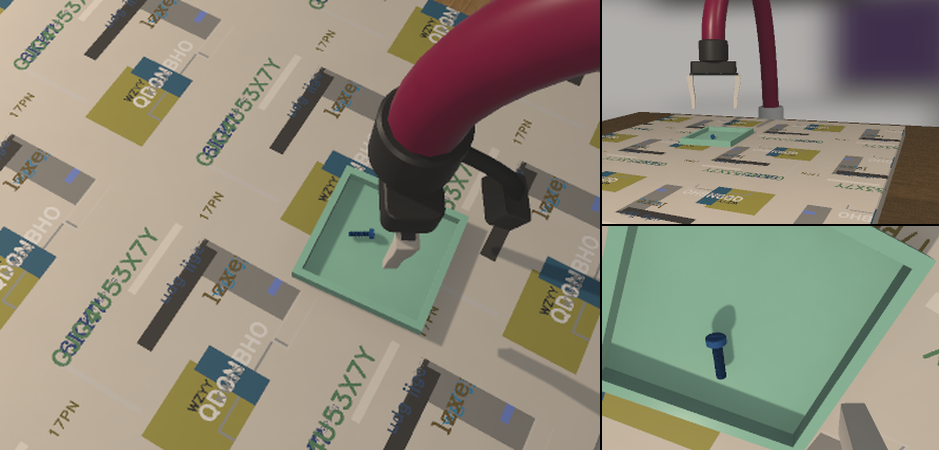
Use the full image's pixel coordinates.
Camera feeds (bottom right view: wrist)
Right now, the bolt is 7 cm from the gripper tips.
